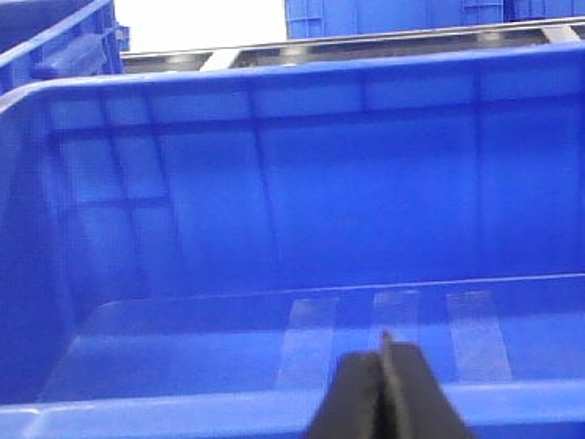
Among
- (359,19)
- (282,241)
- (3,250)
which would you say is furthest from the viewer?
(359,19)

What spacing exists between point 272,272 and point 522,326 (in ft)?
0.558

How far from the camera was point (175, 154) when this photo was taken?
0.503m

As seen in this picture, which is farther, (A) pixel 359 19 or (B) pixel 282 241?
(A) pixel 359 19

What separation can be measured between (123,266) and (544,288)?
0.285 metres

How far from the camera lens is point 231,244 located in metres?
0.527

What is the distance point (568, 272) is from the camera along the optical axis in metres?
0.509

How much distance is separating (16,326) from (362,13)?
115.8 cm

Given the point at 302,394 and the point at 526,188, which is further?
the point at 526,188

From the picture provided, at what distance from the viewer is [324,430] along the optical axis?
89 mm

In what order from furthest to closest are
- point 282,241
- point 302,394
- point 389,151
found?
point 282,241 > point 389,151 > point 302,394

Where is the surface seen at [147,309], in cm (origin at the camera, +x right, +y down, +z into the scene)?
(-9.8, 6.1, 54.4)

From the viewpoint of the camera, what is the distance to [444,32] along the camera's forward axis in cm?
112.5

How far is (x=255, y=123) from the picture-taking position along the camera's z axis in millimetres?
486

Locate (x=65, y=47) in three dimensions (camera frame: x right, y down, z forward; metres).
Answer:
(-0.189, -0.144, 0.669)

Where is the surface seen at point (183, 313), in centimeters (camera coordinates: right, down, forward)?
(-7.3, 6.3, 53.3)

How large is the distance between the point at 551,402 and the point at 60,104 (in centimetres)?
39.2

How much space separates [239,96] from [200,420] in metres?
0.310

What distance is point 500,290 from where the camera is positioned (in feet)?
1.663

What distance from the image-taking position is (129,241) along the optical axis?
0.535m

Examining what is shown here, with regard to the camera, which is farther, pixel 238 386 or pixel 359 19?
pixel 359 19

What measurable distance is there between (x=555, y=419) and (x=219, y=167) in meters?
0.349

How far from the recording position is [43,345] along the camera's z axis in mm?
486
